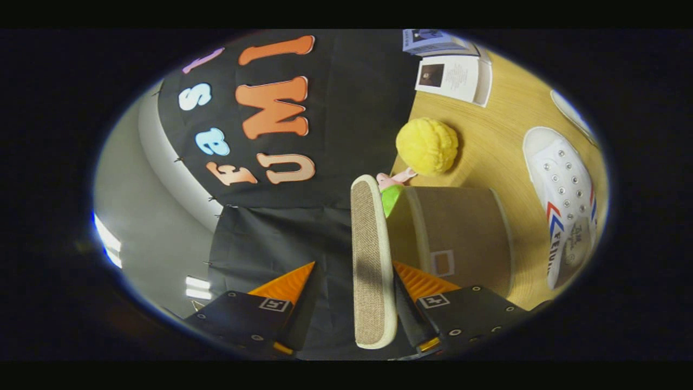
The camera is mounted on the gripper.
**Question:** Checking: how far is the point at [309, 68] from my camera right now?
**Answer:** 44.2 cm

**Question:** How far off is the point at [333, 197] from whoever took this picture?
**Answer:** 102.4 cm

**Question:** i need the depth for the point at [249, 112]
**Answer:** 57.0 cm

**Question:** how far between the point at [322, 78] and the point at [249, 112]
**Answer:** 31.7 cm

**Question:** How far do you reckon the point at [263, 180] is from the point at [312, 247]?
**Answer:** 52.8 cm

